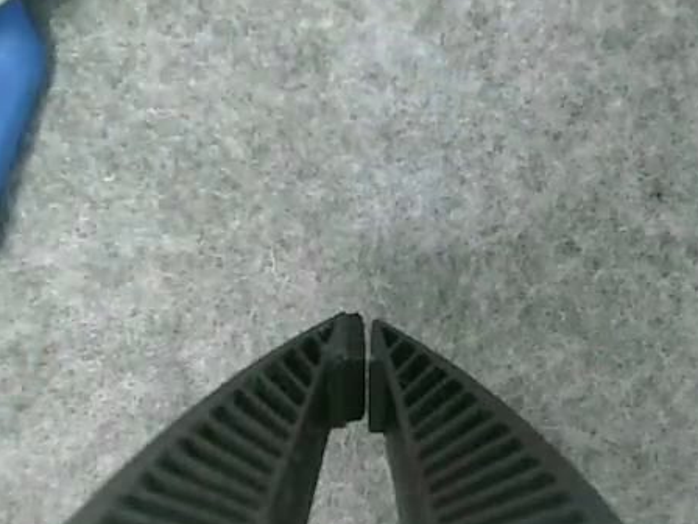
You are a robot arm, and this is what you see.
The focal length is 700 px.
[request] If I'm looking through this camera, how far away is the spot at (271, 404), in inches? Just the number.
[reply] 4.4
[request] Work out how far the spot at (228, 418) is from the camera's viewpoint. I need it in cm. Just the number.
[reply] 10.5
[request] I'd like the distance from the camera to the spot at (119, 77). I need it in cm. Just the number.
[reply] 18.4
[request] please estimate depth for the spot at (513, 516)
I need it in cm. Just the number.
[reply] 8.3
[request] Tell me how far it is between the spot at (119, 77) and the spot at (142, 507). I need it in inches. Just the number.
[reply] 5.1
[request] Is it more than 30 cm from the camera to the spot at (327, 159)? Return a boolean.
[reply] false
